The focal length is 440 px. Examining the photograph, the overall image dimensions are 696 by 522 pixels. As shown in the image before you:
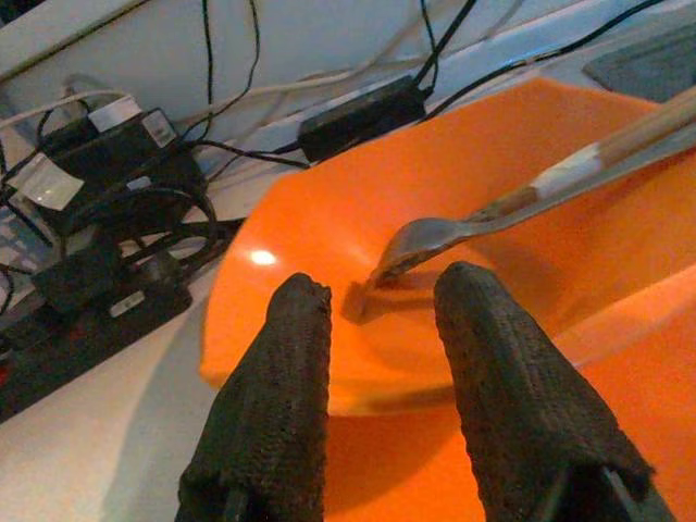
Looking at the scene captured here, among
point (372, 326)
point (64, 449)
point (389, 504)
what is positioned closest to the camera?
point (389, 504)

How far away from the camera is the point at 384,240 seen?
232 mm

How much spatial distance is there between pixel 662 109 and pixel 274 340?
0.151m

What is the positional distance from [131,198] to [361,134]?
0.230m

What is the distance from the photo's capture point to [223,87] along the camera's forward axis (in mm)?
481

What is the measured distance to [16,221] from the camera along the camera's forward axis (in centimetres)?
49.8

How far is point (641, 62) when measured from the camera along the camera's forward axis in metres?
0.348

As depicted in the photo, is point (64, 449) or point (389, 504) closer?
point (389, 504)

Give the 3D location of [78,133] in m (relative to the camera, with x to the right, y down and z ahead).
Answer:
(-0.267, -0.128, 0.431)

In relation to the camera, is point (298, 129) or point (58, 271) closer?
point (58, 271)

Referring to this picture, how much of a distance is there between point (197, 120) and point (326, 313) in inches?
18.73

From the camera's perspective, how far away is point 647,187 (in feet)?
0.505

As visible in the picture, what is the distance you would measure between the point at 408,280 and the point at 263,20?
1.161 ft

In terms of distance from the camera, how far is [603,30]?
40.7cm

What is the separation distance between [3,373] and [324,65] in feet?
1.249

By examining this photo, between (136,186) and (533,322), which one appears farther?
(136,186)

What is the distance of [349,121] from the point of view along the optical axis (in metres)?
0.434

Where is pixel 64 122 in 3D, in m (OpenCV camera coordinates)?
(-0.324, -0.159, 0.496)

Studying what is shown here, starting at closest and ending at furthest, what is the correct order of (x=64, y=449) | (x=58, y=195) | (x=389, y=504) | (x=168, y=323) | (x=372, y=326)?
(x=389, y=504)
(x=372, y=326)
(x=64, y=449)
(x=168, y=323)
(x=58, y=195)

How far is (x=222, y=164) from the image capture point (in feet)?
1.692

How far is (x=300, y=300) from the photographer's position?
0.291ft

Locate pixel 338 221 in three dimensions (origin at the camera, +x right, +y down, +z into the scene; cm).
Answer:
(-0.6, -2.1, 23.0)

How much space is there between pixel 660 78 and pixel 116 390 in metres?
0.439
